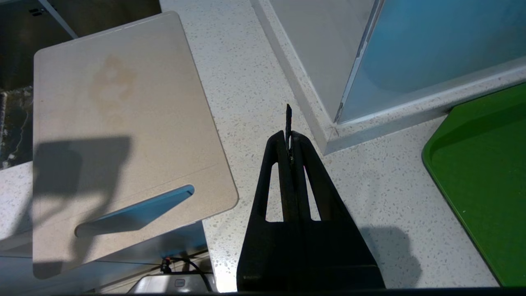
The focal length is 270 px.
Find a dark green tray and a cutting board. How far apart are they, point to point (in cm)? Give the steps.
Dark green tray: at (481, 173), depth ≈ 32.6 cm
Cutting board: at (118, 135), depth ≈ 36.8 cm
Gap in the image plane ≈ 47.7 cm
Depth gap = 36.8 − 32.6 = 4.2 cm
Straight-line distance = √(gap in the image plane² + depth gap²) = √(47.7² + 4.2²) = 47.9 cm
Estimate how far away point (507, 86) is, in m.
0.34
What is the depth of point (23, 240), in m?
0.32
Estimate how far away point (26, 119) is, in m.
0.68
